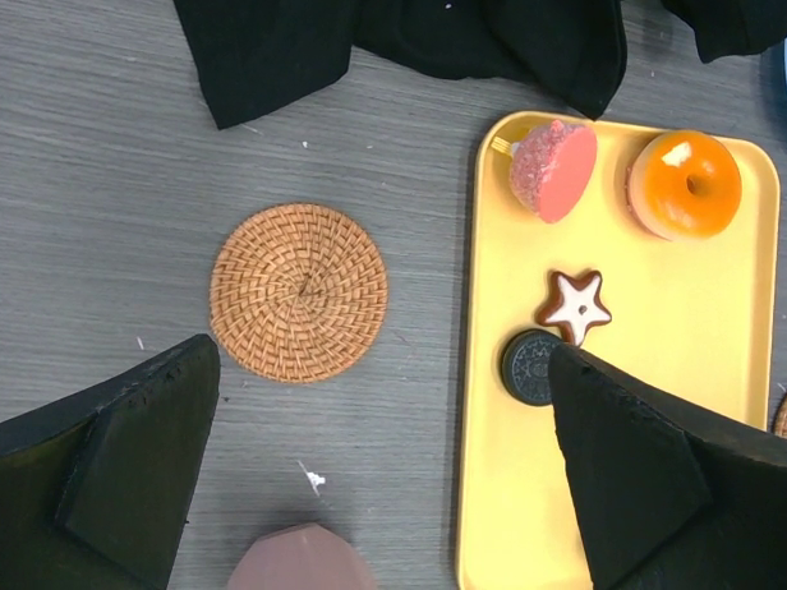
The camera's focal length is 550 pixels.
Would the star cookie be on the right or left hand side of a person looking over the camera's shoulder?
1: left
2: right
2: right

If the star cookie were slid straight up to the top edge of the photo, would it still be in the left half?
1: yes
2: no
2: no

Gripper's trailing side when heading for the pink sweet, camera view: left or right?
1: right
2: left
2: left

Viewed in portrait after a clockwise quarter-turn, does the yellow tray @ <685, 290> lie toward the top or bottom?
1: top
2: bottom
2: bottom

